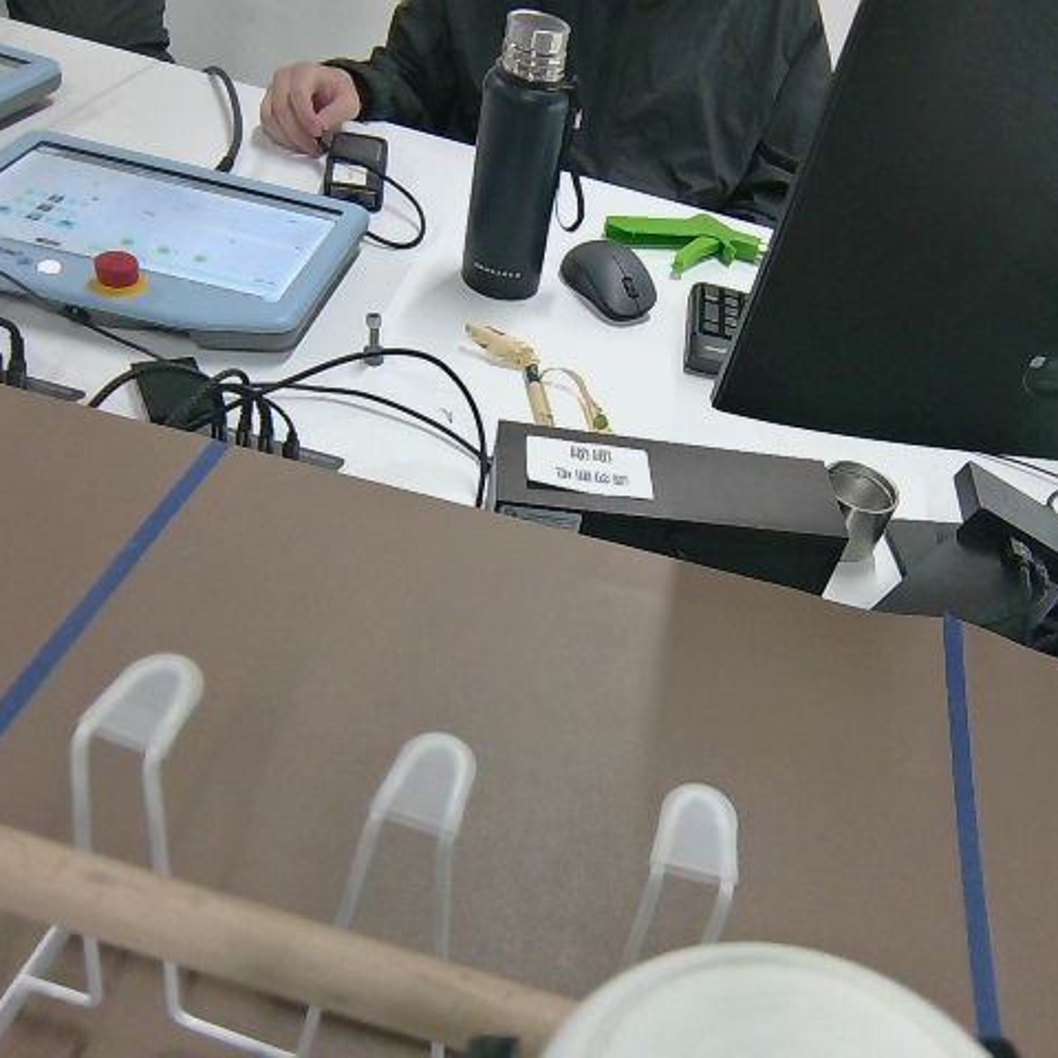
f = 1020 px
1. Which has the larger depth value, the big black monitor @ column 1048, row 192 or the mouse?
The mouse, by depth.
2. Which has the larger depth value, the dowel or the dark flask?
The dark flask, by depth.
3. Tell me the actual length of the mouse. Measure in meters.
0.093m or so.
